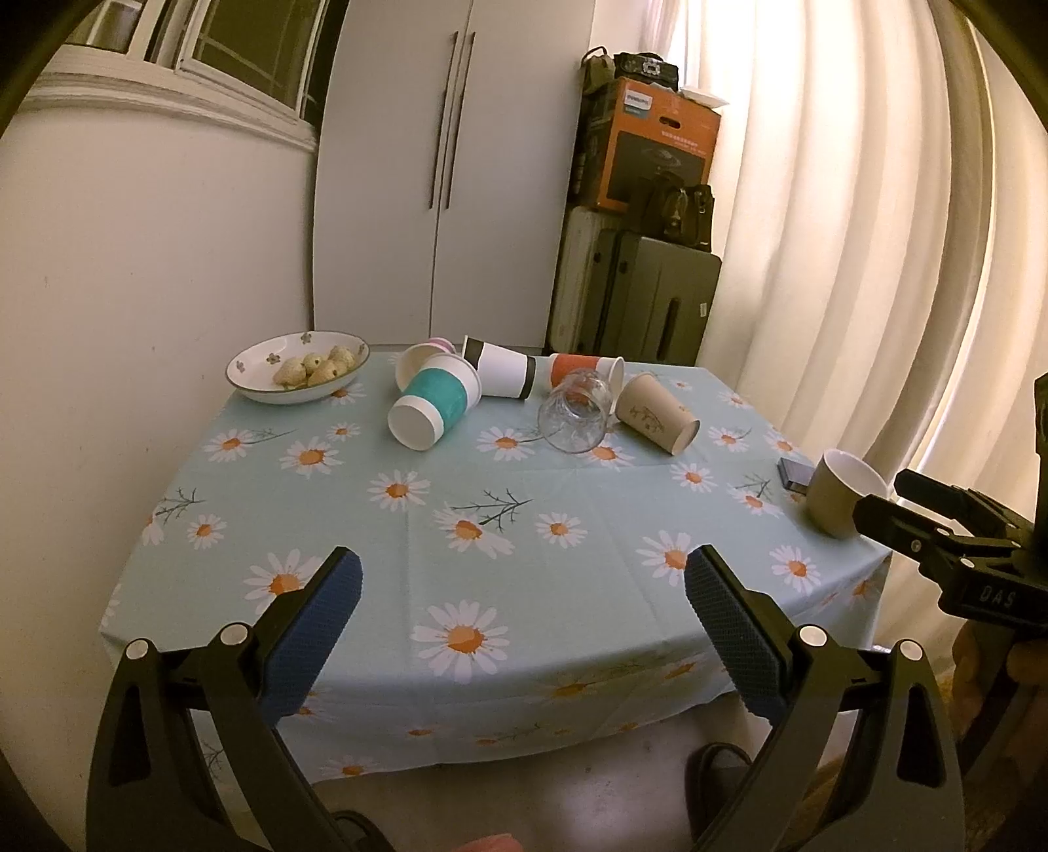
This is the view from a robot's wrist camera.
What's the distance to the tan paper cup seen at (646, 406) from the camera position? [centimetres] 44.9
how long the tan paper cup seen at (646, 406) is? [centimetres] 10.0
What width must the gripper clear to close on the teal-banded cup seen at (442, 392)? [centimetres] 6.2
